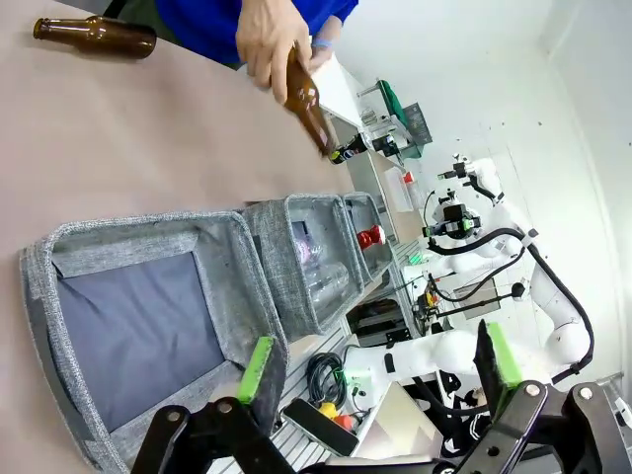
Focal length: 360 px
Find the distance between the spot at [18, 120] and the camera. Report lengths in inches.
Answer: 10.5 in
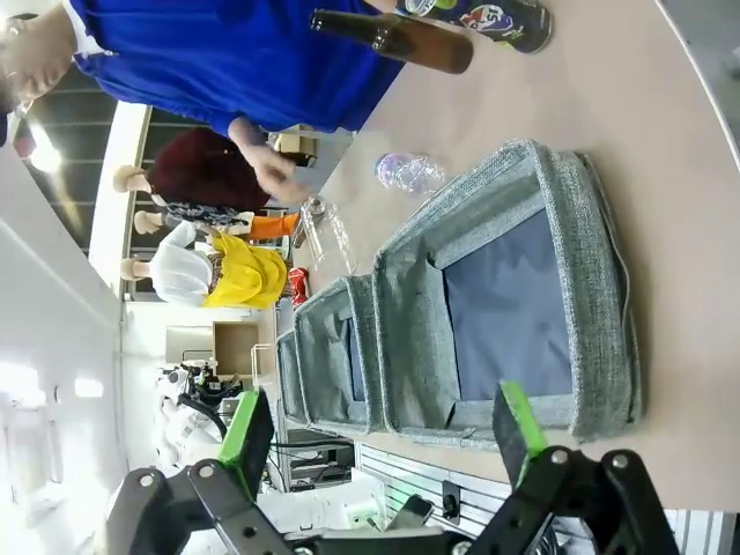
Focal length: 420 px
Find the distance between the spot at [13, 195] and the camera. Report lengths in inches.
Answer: 80.2 in
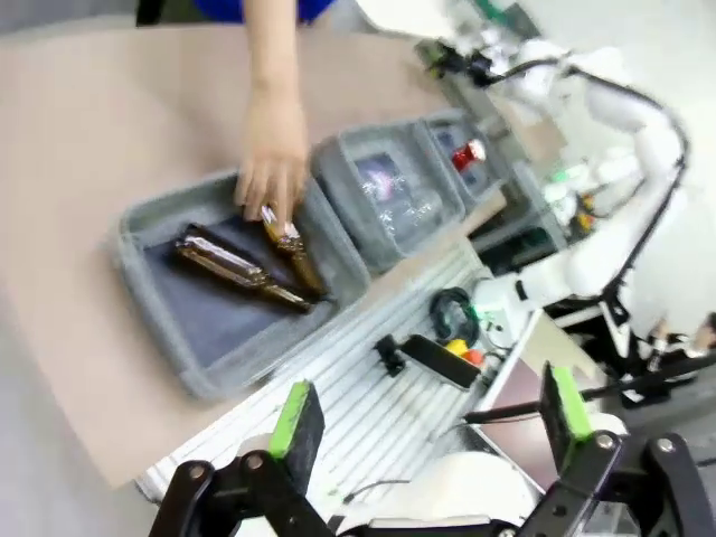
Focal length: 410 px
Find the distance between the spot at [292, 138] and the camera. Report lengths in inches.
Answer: 19.2 in
